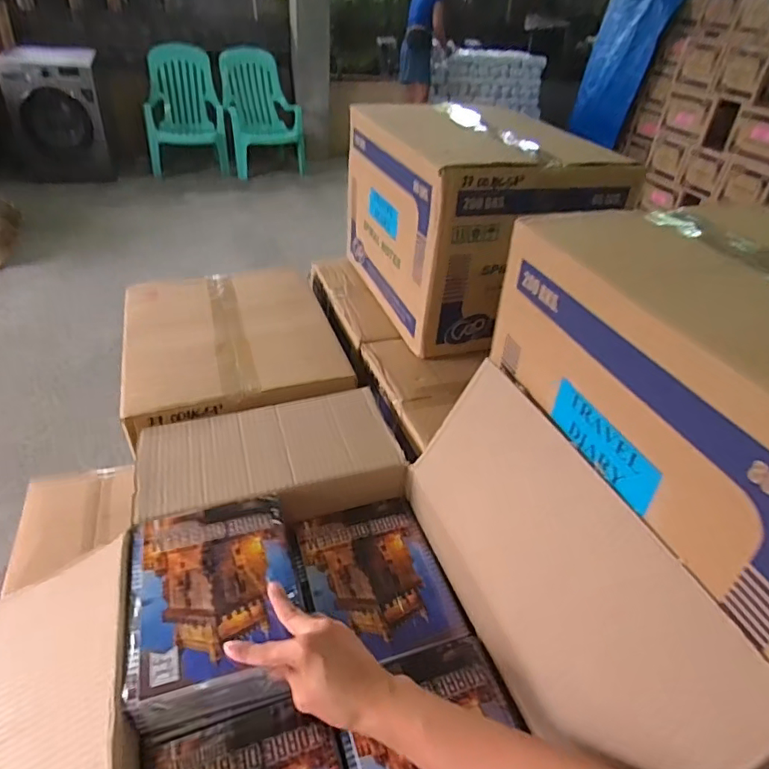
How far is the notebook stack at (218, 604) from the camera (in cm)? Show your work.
Edge pixels: (211, 507), (210, 722)
True size ≈ 22.3 cm
Size in pixels = sqrt((211 - 210)^2 + (722 - 507)^2) = 215 px
Focal length ≈ 540 px
Distance from the camera = focal length * true size / size in pixels = 540 * 22.3 / 215 = 56.0 cm
